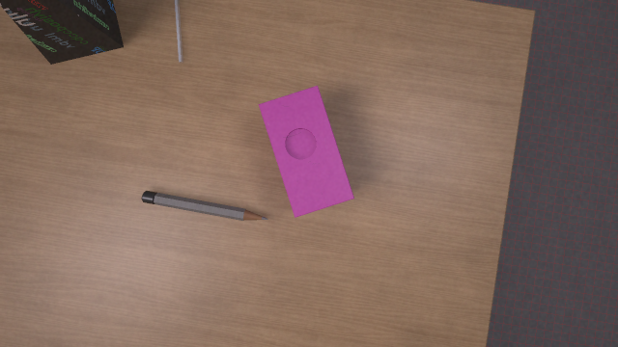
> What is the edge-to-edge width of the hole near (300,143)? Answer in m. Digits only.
0.02
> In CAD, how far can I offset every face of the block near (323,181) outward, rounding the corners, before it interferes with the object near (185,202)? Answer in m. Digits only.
0.03
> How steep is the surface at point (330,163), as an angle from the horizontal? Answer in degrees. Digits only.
0
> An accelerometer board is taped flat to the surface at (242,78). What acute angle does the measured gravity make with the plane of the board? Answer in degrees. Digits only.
90
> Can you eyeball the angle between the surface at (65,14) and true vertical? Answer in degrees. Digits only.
0
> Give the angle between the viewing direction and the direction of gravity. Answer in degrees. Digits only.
1
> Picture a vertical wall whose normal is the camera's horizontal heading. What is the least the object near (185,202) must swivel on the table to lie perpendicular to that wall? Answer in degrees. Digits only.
80
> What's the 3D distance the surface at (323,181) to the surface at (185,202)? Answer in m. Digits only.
0.13
